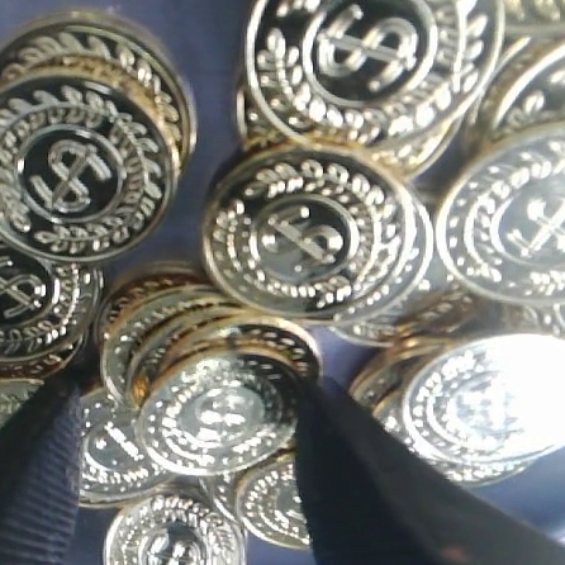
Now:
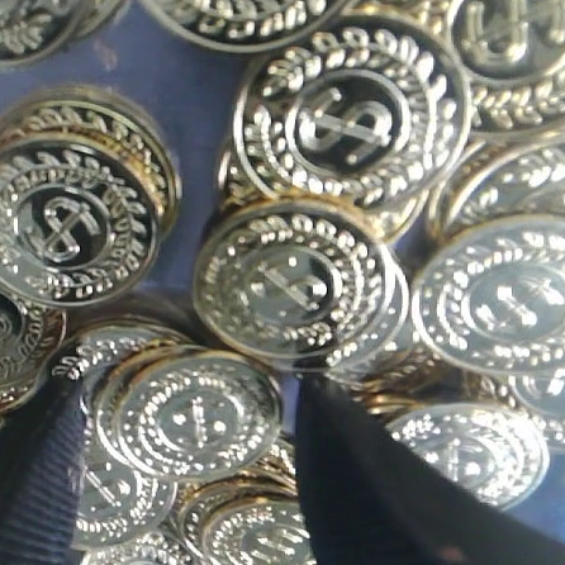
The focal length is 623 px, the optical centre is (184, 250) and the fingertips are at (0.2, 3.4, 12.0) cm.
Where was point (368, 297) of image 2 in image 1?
[386, 245]
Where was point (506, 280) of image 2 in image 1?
[536, 198]
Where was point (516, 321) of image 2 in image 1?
[551, 242]
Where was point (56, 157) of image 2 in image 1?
[54, 96]
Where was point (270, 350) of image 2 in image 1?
[287, 309]
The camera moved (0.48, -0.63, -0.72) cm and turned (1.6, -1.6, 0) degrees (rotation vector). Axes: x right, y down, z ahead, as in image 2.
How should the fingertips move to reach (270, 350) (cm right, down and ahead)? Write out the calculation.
In image 1: (287, 309)
Lens distortion: small
Corrected for the turn = (287, 309) rotated by (-1.6, 1.6, 0) degrees = (305, 327)
Disparity in x = 305 - 270 = 35 px
Pixels from centre = 305 - 184 = 121 px
Depth = (focal length * move right - pixels from centre * move ahead) / disparity = (623 * 0.48 - 121 * (-0.72)) / 35 = (299.04 - (-87.12)) / 35 = 386.16 / 35 = 11.0 cm
Right of the camera = (x - centre x) * depth / focal length = (270 - 184) * 11.0 / 623 = 1.5 cm
Down from the camera = (y - centre y) * depth / focal length = (350 - 250) * 11.0 / 623 = 1.8 cm
From the fingertips = (right, down, depth) - fingertips = (1.5, 1.8, 11.0) - (0.2, 3.4, 12.0) = (1.3, -1.6, -1.0) cm
Between the fingers? no
